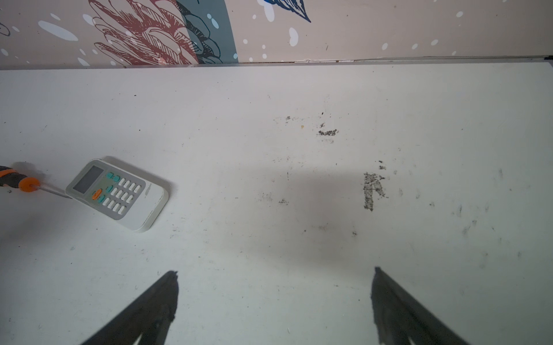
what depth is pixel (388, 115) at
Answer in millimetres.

roughly 279 mm

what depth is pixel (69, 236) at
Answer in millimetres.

roughly 238 mm

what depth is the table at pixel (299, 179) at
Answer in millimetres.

roughly 246 mm

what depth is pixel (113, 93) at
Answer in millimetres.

roughly 360 mm

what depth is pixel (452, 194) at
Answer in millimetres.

roughly 220 mm

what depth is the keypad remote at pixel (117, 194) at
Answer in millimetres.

roughly 241 mm

